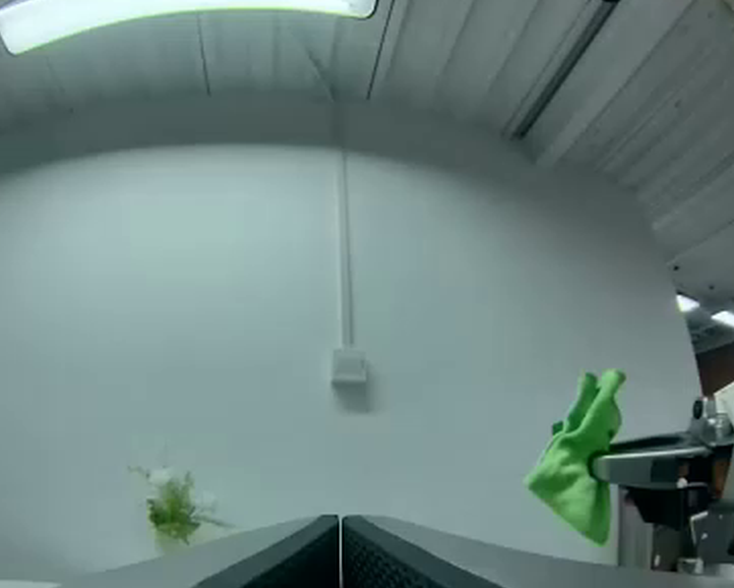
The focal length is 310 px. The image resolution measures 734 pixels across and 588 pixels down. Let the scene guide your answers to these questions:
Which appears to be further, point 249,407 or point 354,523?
point 249,407

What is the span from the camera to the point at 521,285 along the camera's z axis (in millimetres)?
1070

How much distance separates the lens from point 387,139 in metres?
1.25

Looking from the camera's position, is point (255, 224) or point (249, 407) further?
point (255, 224)

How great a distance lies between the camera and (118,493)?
19.74 inches

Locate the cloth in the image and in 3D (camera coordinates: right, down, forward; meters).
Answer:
(570, 456), at (0.210, 0.151, 0.254)

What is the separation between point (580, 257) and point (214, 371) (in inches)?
57.92

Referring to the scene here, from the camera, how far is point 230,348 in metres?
0.74

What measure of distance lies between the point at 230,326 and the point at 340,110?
104.3 cm

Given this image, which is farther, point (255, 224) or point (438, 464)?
point (255, 224)

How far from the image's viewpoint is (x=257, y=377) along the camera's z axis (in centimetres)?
72.1

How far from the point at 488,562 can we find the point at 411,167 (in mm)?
1275

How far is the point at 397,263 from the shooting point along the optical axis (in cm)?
97.5

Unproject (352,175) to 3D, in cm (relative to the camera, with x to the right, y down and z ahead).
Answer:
(-4.6, -42.2, 110.5)

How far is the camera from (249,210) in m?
0.94

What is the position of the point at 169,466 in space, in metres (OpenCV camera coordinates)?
(-0.476, 0.399, 0.568)

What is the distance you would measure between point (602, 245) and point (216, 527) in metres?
1.89

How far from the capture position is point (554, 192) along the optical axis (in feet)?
4.62
